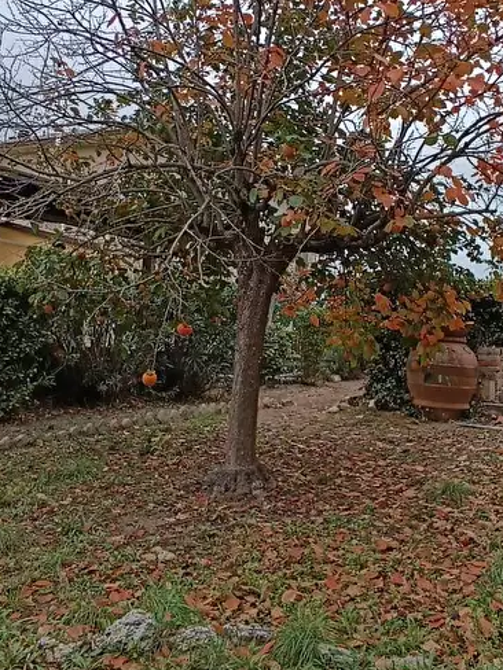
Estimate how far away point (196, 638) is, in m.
2.615
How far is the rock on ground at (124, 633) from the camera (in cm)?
263.5
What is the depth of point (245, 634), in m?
2.682
